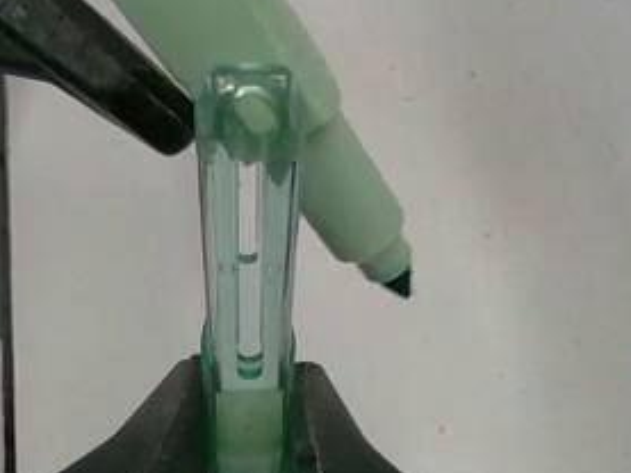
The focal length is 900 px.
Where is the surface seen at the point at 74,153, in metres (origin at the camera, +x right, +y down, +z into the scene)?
(-0.138, -0.047, 0.508)

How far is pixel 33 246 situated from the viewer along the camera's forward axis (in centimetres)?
48.3

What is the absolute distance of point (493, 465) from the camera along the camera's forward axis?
0.363m

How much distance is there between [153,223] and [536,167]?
0.642ft

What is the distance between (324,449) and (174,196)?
382 mm

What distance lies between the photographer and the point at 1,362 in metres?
0.449

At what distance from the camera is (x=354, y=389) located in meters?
0.395

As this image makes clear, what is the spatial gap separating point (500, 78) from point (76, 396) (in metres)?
0.264

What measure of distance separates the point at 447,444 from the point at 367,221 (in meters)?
0.270

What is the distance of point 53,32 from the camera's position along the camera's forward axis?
8.2cm

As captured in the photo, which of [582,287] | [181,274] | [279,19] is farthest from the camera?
[181,274]

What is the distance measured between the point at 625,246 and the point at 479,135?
0.091 meters

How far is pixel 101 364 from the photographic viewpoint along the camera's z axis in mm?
435

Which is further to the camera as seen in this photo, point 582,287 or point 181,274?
point 181,274

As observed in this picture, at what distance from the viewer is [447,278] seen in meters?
0.411

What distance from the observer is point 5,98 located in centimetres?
55.1

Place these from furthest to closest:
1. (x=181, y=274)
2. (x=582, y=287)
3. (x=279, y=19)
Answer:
(x=181, y=274) > (x=582, y=287) > (x=279, y=19)

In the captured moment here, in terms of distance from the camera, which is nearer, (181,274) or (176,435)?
(176,435)

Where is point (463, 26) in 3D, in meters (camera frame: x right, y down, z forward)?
(0.078, -0.111, 0.481)

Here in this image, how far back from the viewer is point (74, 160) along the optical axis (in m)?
0.505

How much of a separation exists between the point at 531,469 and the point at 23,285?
0.908 ft

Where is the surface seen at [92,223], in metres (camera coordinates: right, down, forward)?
(-0.121, -0.006, 0.479)
